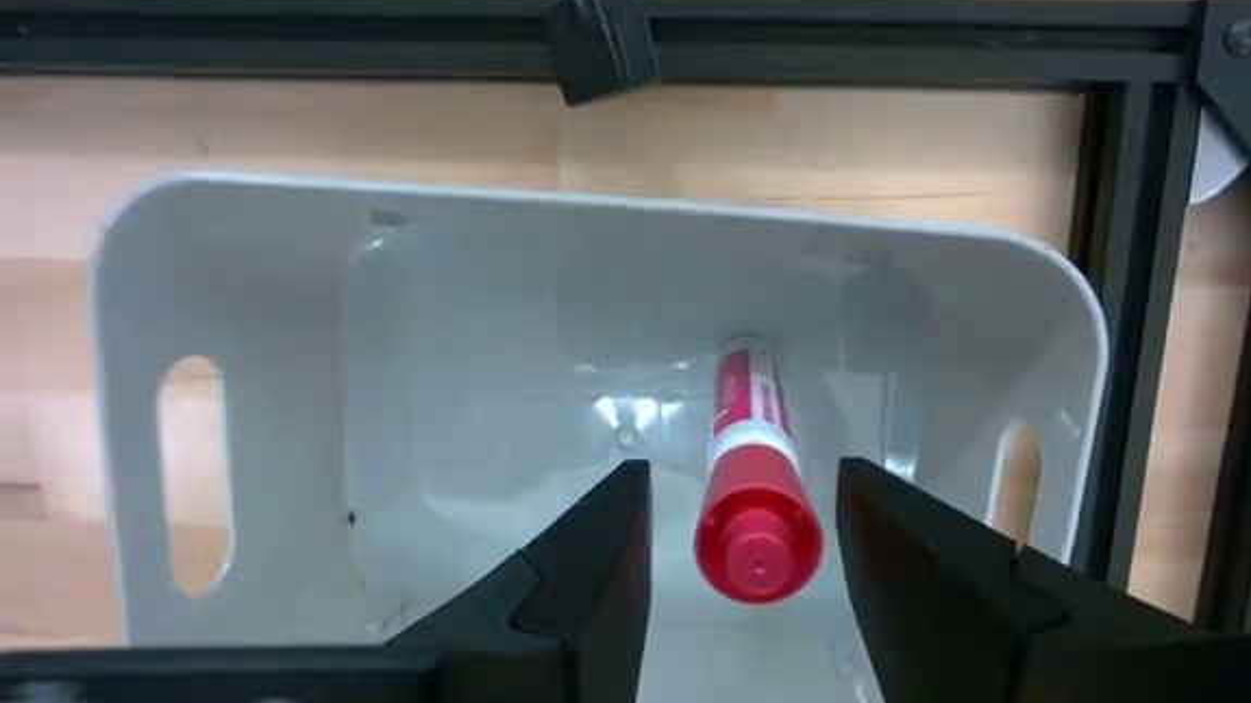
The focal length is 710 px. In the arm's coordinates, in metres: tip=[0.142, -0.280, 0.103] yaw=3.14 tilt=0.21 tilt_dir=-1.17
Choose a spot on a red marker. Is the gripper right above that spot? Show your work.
Red marker: at (751, 455)
Spot straight below the gripper: (762, 497)
Offset right in the picture ≈ -0.002 m
Offset up in the picture ≈ 0.005 m
Picture right, in the arm's axes = (cos(yaw), sin(yaw)) = (cos(3.14), sin(3.14)) = (-1.000, 0.002)
Picture up, in the arm's axes = (-sin(yaw), cos(yaw)) = (-0.002, -1.000)
Move = offset right · picture right + offset up · picture up = -0.002 · (-1.000, 0.002) + 0.005 · (-0.002, -1.000) = (0.002, -0.005) m
Goal = tip + move = (0.142, -0.280) + (0.002, -0.005) = (0.144, -0.285) m
Length of the move = √(0.002² + (-0.005)²) = 0.005 m
Lined up (within 0.02 m)? 0.005 < 0.02, so yes
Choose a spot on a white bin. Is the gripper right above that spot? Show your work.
White bin: at (264, 275)
Spot straight below the gripper: (762, 497)
Offset right in the picture ≈ -0.125 m
Offset up in the picture ≈ 0.032 m
Picture right, in the arm's axes = (cos(yaw), sin(yaw)) = (cos(3.14), sin(3.14)) = (-1.000, 0.002)
Picture up, in the arm's axes = (-sin(yaw), cos(yaw)) = (-0.002, -1.000)
Move = offset right · picture right + offset up · picture up = -0.125 · (-1.000, 0.002) + 0.032 · (-0.002, -1.000) = (0.125, -0.032) m
Goal = tip + move = (0.142, -0.280) + (0.125, -0.032) = (0.267, -0.312) m
Length of the move = √(0.125² + (-0.032)²) = 0.129 m
Lined up (within 0.02 m)? 0.129 ≥ 0.02, so no
